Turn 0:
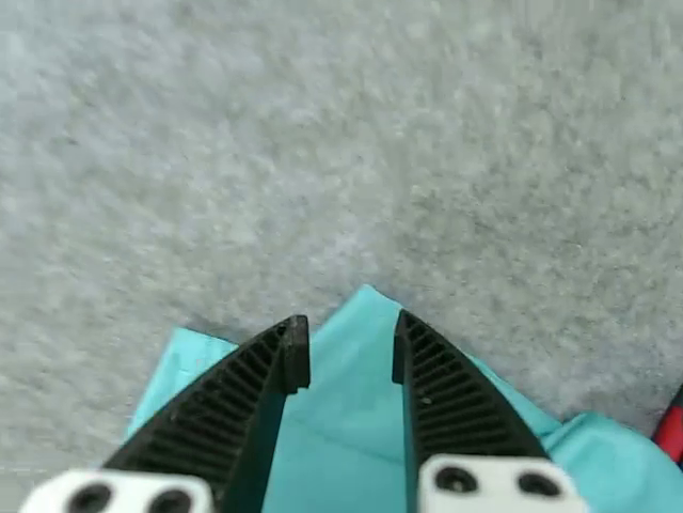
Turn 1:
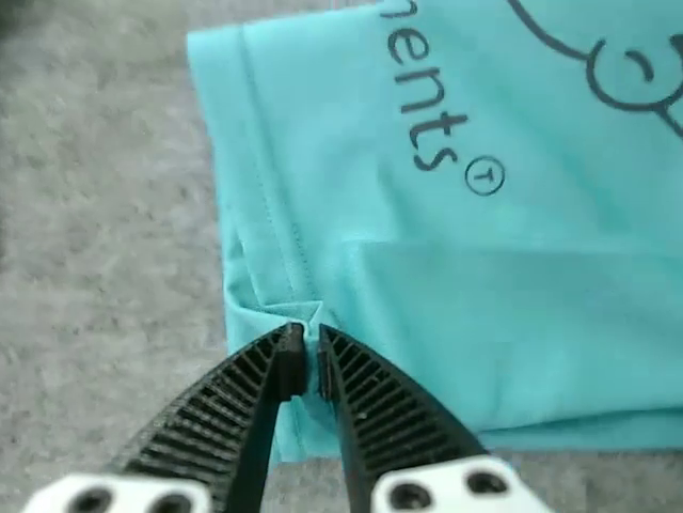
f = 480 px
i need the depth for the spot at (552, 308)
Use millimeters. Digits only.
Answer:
140
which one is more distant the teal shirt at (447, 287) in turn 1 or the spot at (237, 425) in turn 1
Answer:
teal shirt at (447, 287) in turn 1
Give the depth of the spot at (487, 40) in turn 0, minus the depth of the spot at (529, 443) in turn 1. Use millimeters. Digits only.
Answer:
26
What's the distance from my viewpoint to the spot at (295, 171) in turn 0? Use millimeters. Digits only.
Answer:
171
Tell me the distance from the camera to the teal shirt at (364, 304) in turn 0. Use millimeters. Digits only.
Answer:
184
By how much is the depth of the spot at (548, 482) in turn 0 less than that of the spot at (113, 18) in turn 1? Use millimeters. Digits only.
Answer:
104
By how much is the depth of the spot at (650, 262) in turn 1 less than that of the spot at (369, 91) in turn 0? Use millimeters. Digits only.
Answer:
28
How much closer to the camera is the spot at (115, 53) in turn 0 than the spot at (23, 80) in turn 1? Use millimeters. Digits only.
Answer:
30
